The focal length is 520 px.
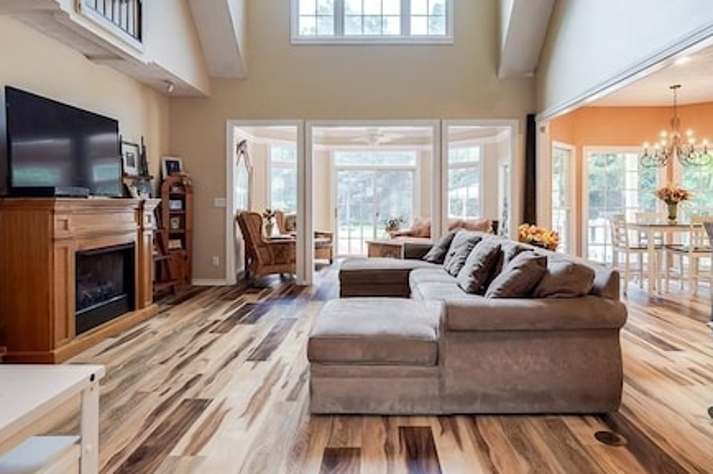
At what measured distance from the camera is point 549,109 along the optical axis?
6168 mm

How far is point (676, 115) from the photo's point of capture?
7.42 m

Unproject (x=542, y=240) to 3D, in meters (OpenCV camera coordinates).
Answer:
(1.86, 0.03, 5.09)

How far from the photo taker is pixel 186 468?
2343 mm

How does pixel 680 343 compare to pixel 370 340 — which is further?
pixel 680 343

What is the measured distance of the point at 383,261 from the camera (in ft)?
17.5

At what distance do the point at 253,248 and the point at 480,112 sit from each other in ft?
11.4

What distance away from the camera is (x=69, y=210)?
12.5ft

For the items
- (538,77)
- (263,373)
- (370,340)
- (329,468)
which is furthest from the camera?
(538,77)

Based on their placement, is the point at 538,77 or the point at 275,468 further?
the point at 538,77

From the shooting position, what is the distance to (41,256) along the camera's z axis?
12.0ft

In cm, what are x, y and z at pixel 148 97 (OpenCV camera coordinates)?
(-248, -168, 619)

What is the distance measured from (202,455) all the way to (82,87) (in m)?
3.79

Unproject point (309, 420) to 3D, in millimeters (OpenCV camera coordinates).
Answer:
(-242, 961, 2784)

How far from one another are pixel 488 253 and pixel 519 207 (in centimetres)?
350

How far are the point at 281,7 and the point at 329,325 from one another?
517 cm

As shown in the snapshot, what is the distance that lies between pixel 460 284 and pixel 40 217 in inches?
118

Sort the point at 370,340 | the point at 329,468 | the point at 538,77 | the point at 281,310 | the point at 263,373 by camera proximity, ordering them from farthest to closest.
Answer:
the point at 538,77
the point at 281,310
the point at 263,373
the point at 370,340
the point at 329,468

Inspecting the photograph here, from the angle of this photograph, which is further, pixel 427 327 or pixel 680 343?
pixel 680 343

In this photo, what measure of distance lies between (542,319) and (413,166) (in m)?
7.80

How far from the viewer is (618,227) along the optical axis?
634cm

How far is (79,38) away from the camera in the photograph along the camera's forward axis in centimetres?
431

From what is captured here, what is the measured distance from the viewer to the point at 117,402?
301 centimetres
